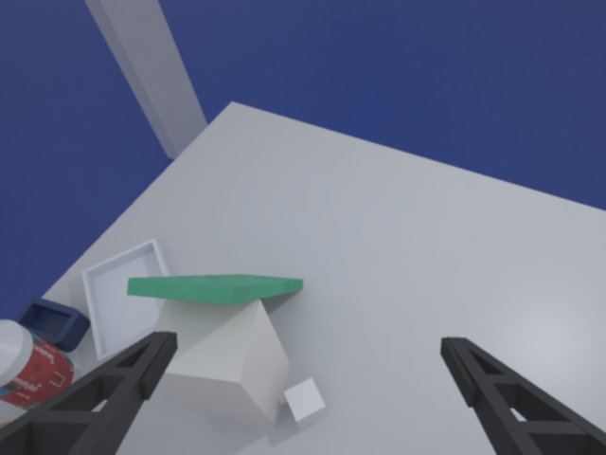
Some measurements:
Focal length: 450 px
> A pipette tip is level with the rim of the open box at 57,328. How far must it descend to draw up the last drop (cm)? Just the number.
2.1
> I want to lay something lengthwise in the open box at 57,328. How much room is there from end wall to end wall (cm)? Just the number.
6.3
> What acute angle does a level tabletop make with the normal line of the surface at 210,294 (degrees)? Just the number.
59
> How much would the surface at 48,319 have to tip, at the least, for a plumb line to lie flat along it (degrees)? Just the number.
90
